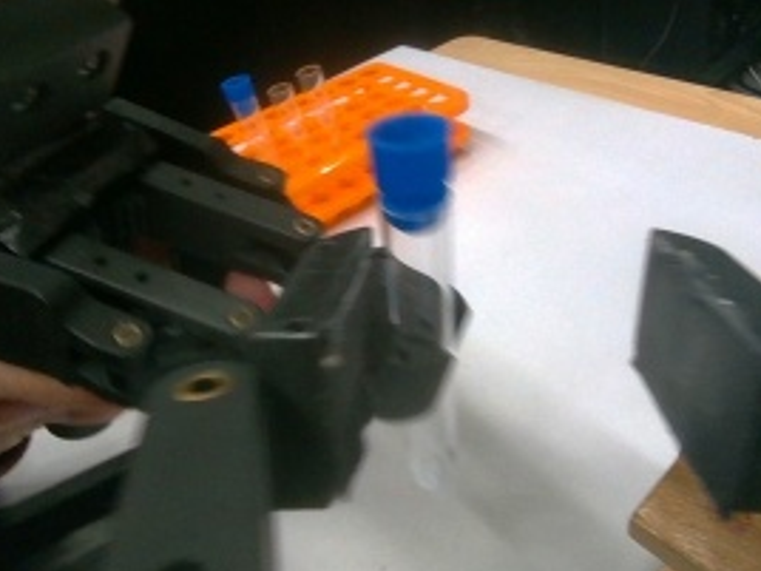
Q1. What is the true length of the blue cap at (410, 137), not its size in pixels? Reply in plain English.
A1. The actual length of the blue cap at (410, 137) is close to 2 cm.

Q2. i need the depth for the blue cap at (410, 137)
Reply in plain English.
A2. From where the picture was taken, the blue cap at (410, 137) is about 11 cm away.

